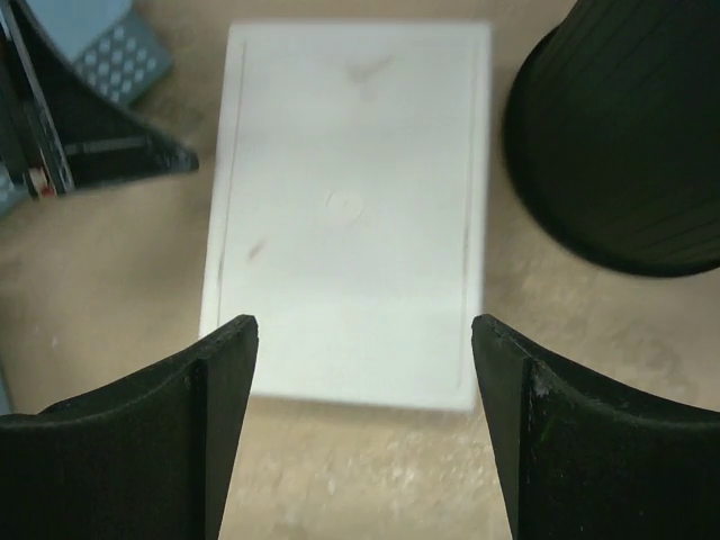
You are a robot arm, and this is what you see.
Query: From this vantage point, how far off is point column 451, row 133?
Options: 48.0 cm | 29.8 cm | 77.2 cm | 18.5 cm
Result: 29.8 cm
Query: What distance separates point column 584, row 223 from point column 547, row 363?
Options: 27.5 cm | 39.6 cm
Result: 27.5 cm
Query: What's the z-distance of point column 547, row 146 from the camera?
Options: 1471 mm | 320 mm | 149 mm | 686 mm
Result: 320 mm
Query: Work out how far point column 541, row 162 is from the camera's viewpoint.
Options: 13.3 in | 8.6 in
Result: 13.3 in
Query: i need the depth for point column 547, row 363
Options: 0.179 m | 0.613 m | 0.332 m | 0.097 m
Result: 0.097 m
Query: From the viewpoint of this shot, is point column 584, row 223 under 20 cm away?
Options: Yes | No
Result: No
